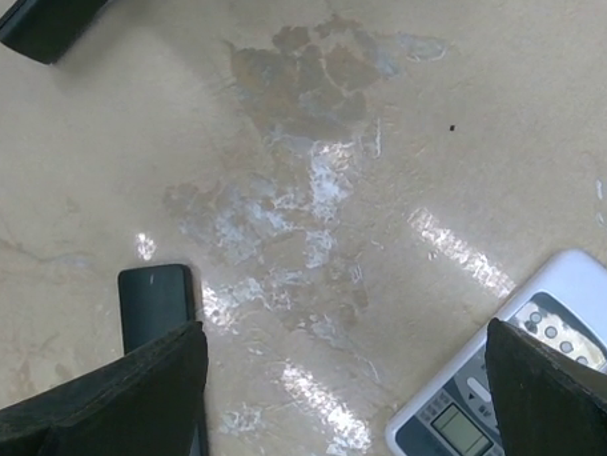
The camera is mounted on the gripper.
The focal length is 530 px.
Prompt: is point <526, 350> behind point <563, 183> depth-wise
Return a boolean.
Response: false

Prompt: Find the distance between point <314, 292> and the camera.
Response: 10.8 inches or so.

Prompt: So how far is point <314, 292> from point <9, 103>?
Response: About 8.3 inches, straight-line.

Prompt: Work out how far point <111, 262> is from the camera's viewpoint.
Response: It's roughly 11.8 inches from the lens.

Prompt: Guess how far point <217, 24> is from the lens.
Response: Point <217, 24> sits about 11.9 inches away.

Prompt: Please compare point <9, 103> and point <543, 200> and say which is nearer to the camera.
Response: Point <543, 200>, it seems.

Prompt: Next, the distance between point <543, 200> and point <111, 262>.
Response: Roughly 9.2 inches in a straight line.

